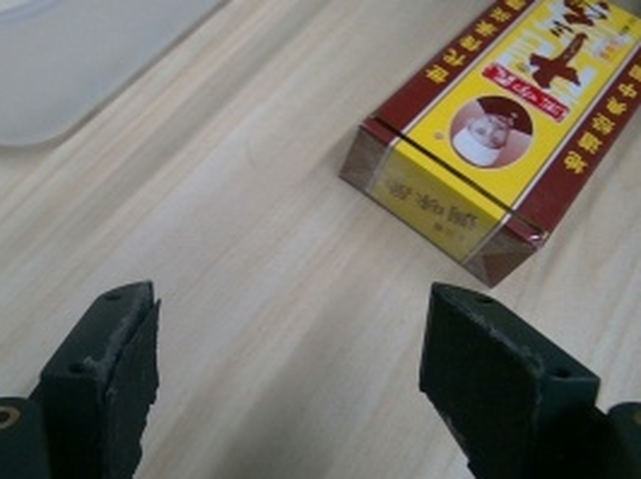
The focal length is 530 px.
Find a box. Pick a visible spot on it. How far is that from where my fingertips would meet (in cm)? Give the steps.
Where the fingertips would meet: pixel (290, 323), depth ≈ 11.4 cm
Box: pixel (480, 148), depth ≈ 14.9 cm
Forward = object depth − fingertip depth = 14.9 − 11.4 = 3.5 cm
Right of the fingertips ≈ 5.8 cm
Down from the fingertips ≈ -4.8 cm
Total distance = √(forward² + right² + down²) = √(3.5² + 5.8² + (-4.8)²) = 8.3 cm
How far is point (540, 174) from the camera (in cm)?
14.8
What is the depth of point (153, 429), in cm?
12.9
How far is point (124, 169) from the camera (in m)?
0.162
